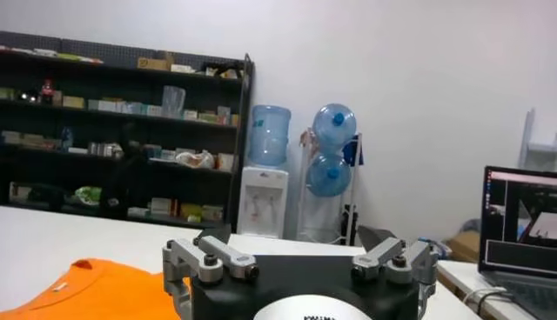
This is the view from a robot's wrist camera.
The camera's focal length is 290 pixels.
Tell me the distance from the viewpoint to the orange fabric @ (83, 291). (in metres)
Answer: Around 0.42 m.
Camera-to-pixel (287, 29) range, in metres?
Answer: Around 2.12 m.
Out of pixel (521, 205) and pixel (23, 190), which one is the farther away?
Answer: Pixel (23, 190).
